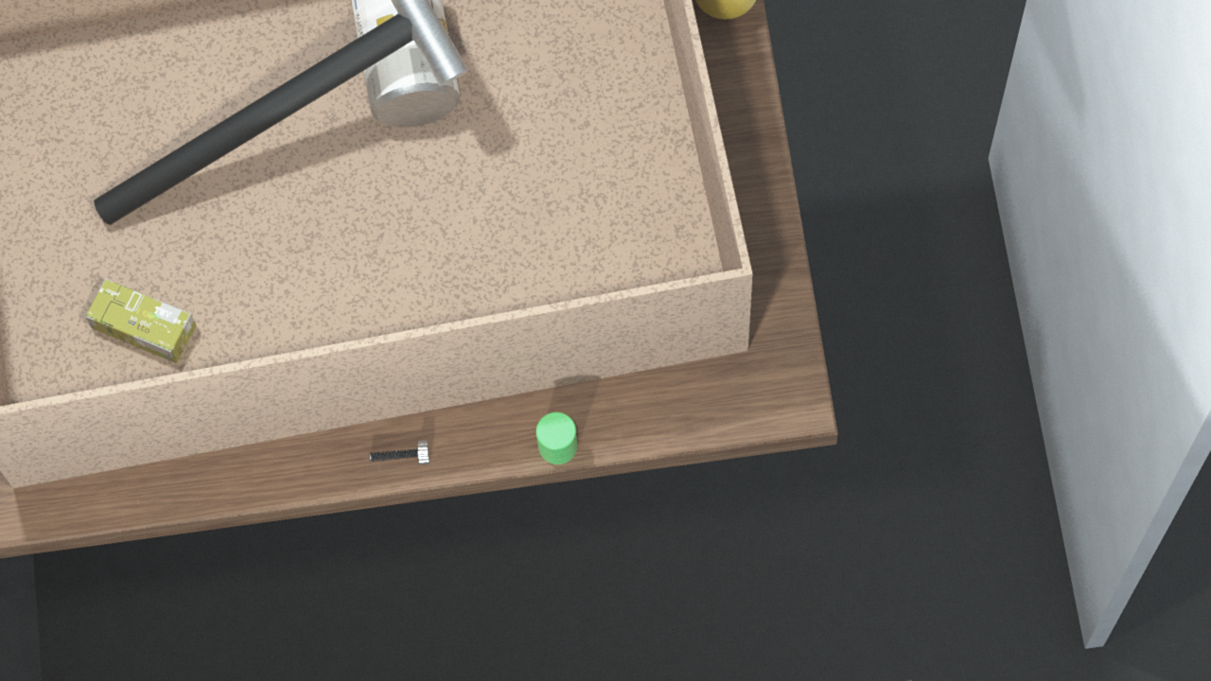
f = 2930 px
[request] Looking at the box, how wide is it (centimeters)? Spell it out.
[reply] Four centimetres
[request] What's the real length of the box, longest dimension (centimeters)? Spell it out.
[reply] Eight centimetres
